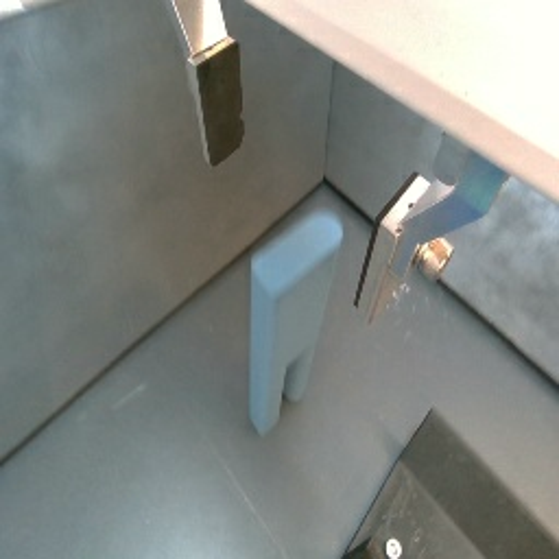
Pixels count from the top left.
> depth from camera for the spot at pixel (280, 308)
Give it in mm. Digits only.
172
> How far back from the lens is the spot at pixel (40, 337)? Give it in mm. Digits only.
263
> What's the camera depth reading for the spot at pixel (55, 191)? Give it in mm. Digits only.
264
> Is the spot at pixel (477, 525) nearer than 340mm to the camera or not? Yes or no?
Yes.
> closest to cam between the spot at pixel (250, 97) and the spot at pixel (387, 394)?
spot at pixel (387, 394)
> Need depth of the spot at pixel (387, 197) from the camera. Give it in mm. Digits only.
381
